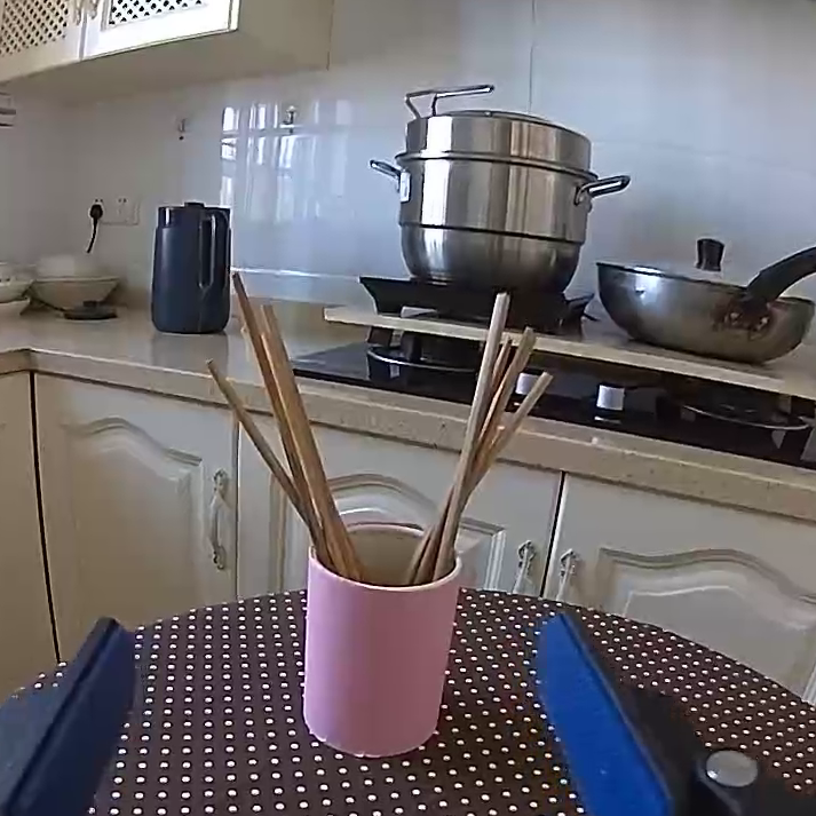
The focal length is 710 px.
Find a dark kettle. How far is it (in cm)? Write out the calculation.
Location: (190, 269)
Opposite edges: (151, 268), (230, 268)
Size in the image = 230 − 151 = 79 px
True size ≈ 14.3 cm
Distance = focal length × true size / size in the image = 710 × 14.3 / 79 = 128.5 cm
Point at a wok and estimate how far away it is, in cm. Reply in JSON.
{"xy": [705, 310], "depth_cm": 74.6}
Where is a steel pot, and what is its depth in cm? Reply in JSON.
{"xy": [494, 195], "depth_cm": 87.2}
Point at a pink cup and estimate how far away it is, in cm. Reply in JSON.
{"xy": [380, 666], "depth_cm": 35.0}
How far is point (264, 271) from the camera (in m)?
1.51
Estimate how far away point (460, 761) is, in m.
0.37
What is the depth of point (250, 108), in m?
1.42
